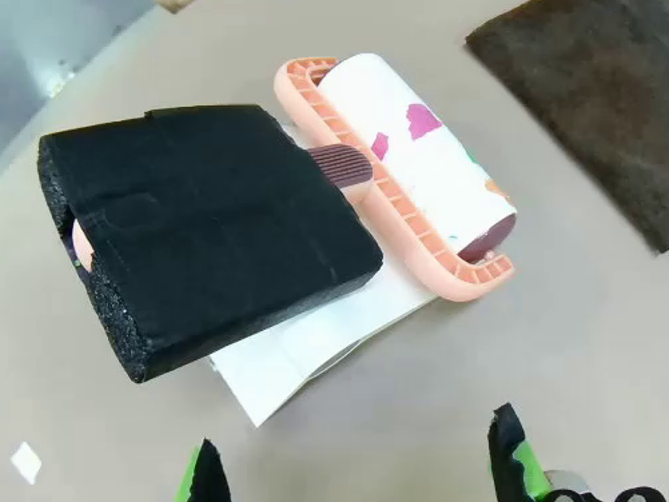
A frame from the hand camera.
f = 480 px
What's the depth to the point at (350, 224), in m? Return JSON.

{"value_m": 0.152}

What's the range from the camera to the lint roller seen at (414, 170), in m? Return JSON.

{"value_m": 0.195}

Can you see whether the point at (98, 230) or the point at (74, 16) is farther from the camera? Return JSON.

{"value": "point at (74, 16)"}

Which sits further from the lens, the point at (295, 192) or the point at (146, 397)? Return JSON.

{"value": "point at (146, 397)"}

Where along the depth axis is the point at (302, 104), counting from the camera, in m? Return JSON.

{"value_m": 0.201}

